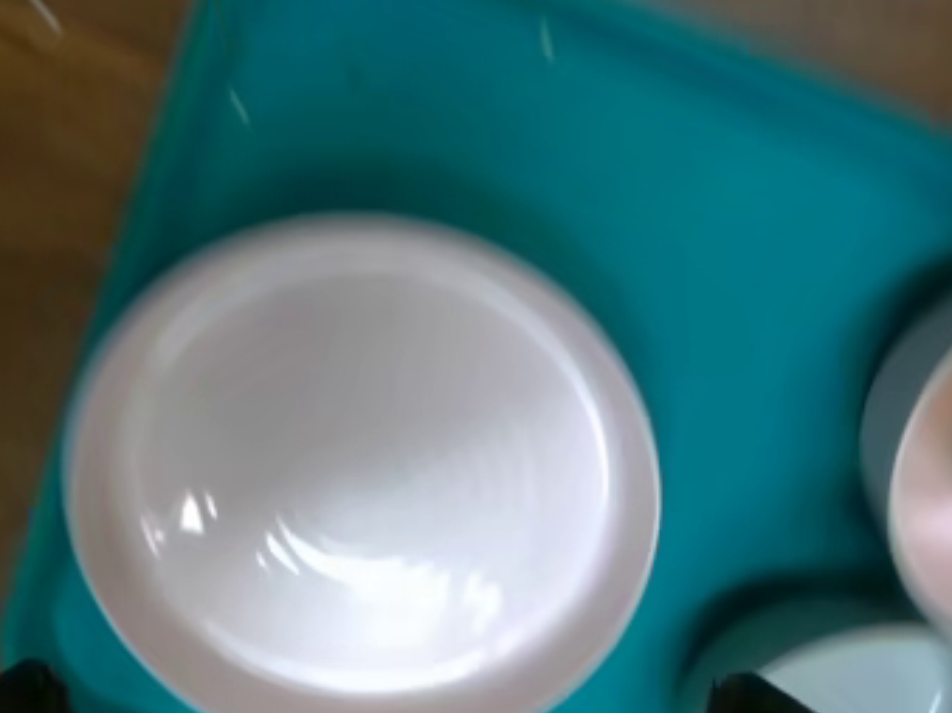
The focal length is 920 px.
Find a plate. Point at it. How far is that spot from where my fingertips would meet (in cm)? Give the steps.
Where the fingertips would meet: at (385, 711), depth ≈ 9.5 cm
Plate: at (364, 486), depth ≈ 29.7 cm
Forward = object depth - fingertip depth = 29.7 - 9.5 = 20.2 cm
Right of the fingertips ≈ -0.9 cm
Down from the fingertips ≈ -0.2 cm
Distance = sqrt(forward^2 + right^2 + down^2) = sqrt(20.2^2 + (-0.9)^2 + (-0.2)^2) = 20.2 cm
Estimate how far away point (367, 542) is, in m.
0.303
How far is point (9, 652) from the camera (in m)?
0.320
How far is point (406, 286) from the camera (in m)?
0.276
